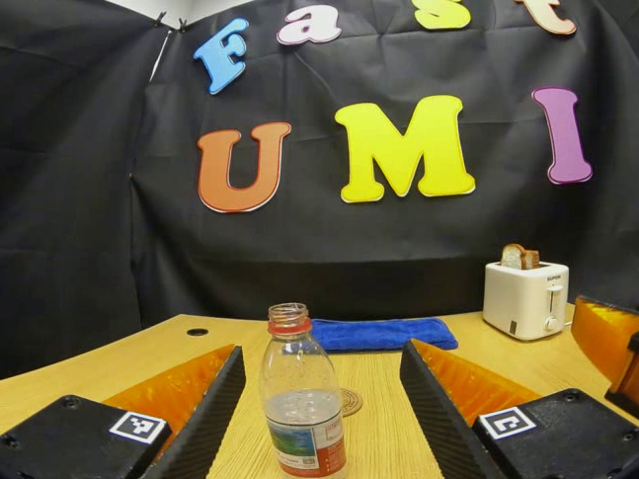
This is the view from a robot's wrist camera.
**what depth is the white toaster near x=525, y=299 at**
Close to 463 mm.

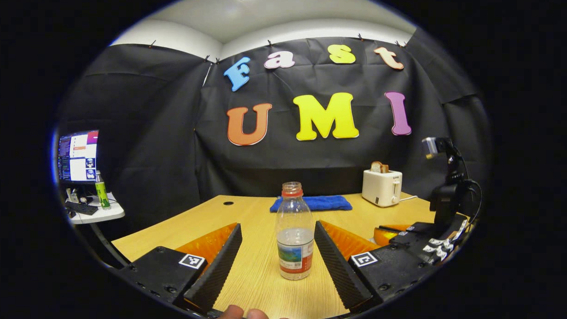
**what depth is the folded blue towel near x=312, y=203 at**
Close to 571 mm.

